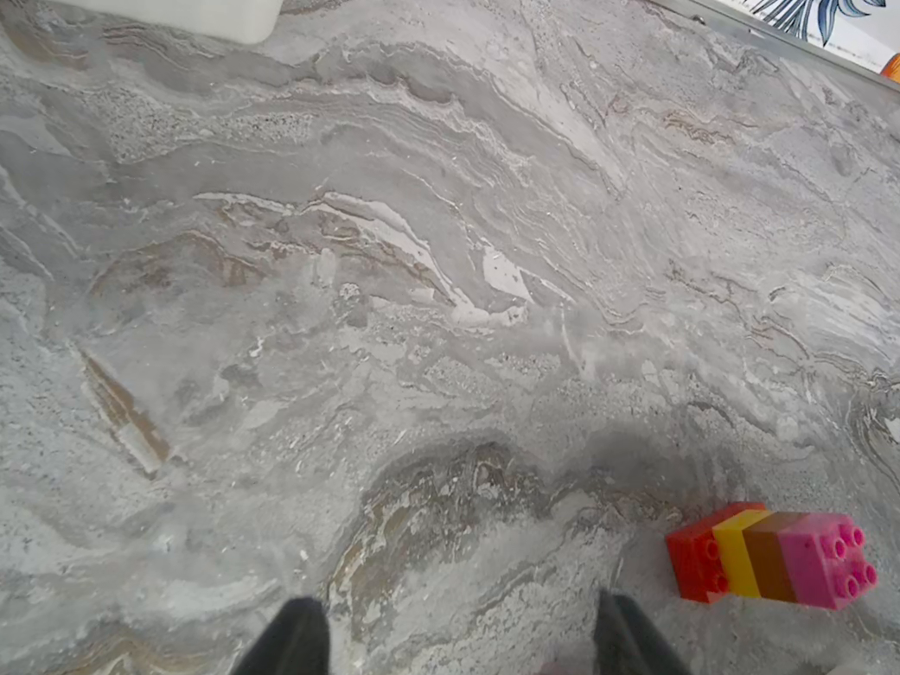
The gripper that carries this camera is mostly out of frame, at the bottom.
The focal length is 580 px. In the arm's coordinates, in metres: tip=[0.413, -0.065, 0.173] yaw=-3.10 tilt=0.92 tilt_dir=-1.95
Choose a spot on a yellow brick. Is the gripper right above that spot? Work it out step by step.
Yellow brick: pixel (732, 548)
Where the gripper would land: (275, 570)
Gap right in the picture ~ 0.222 m
Gap up in the picture ~ 0.004 m
Picture right, in the arm's axes = (cos(yaw), sin(yaw)) = (cos(-3.10), sin(-3.10)) = (-0.999, -0.042)
Picture up, in the arm's axes = (-sin(yaw), cos(yaw)) = (0.042, -0.999)
Move = gap right * picture right + gap up * picture up = 0.222 * (-0.999, -0.042) + 0.004 * (0.042, -0.999) = (-0.222, -0.013) m
New position = tip + move = (0.413, -0.065) + (-0.222, -0.013) = (0.191, -0.078) m
Distance to move = sqrt((-0.222)**2 + (-0.013)**2) = 0.222 m
Lined up (within 0.02 m)? 0.222 >= 0.02, so no
